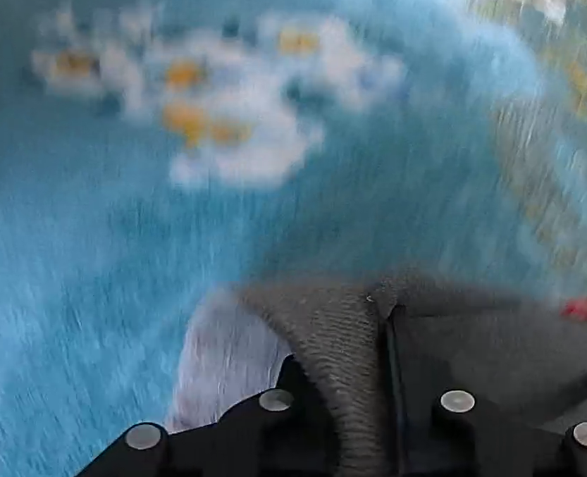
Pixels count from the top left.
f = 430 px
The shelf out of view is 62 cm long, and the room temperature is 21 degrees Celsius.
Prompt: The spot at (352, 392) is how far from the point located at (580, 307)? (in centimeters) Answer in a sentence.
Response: From the point located at (580, 307) to the spot at (352, 392) it is 16.7 cm.

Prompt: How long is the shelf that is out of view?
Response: 62 cm

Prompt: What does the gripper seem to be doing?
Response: It seems to be handling or picking up a piece of fabric.

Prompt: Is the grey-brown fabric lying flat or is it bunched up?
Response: It is bunched and folded over near the gripper.

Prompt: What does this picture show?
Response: A close-up, slightly blurry view of a black gripper at grey-brown ribbed fabric, with a fuzzy blue surface patterned with white and yellow flowers behind it.

